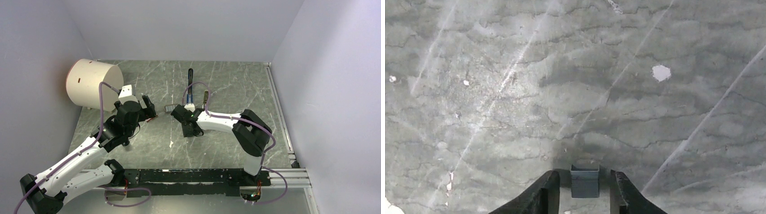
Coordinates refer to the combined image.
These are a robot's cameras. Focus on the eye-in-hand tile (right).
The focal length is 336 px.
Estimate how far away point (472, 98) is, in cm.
13.5
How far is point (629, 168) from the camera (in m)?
0.150
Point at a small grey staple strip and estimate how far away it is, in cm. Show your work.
Pixel: (585, 182)
Edges: (570, 181), (599, 181)
Span in the image = 599 - 570 = 29 px
True span ≈ 1.3 cm
Distance = focal length × true span / span in the image = 336 × 1.3 / 29 = 15.1 cm
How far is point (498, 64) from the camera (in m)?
0.128
